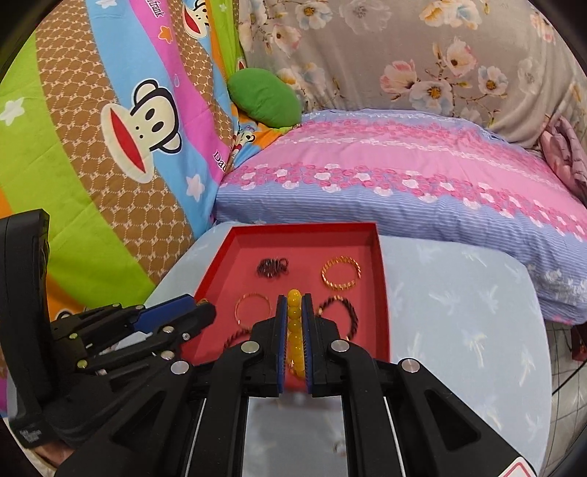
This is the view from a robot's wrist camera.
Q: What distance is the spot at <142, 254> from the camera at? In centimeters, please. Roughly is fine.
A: Somewhere near 35 cm.
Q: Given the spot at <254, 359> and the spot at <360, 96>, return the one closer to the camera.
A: I'd say the spot at <254, 359>.
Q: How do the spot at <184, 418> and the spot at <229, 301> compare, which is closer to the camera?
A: It's the spot at <184, 418>.
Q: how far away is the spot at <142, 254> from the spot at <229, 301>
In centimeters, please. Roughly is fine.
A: I'd say 20 cm.
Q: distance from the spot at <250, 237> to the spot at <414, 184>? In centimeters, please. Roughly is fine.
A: About 35 cm apart.
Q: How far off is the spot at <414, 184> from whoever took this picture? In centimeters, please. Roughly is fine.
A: 42 cm.
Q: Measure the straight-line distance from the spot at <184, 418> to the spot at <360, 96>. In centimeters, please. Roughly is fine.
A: I'd say 118 cm.
